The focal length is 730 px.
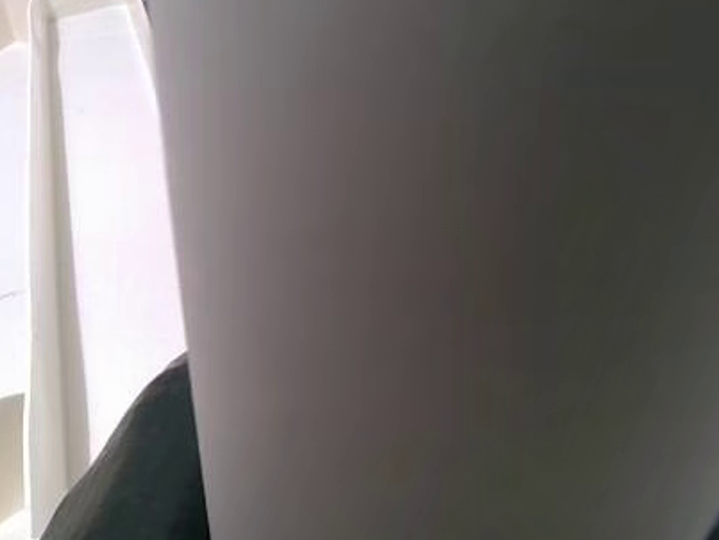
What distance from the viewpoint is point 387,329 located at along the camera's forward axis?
0.049 metres

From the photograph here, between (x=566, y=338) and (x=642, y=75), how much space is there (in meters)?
0.017

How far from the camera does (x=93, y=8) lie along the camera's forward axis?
0.394 meters

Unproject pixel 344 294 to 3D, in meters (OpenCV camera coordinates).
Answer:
(-0.001, 0.002, 0.048)

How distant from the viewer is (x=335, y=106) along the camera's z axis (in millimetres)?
43

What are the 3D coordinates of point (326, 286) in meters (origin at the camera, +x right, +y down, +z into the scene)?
(-0.002, 0.001, 0.048)

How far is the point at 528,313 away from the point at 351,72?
0.063 feet

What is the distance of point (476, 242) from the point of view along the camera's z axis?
0.045 metres

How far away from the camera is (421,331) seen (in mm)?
49

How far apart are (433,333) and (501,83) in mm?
17

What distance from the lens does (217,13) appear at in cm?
4.4

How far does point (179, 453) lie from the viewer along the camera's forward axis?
0.062 m

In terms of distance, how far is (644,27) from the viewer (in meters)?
0.040

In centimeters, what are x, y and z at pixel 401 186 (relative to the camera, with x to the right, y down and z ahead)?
(0.2, -0.5, 4.4)

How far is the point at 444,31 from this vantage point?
0.040m

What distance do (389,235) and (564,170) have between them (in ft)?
0.037
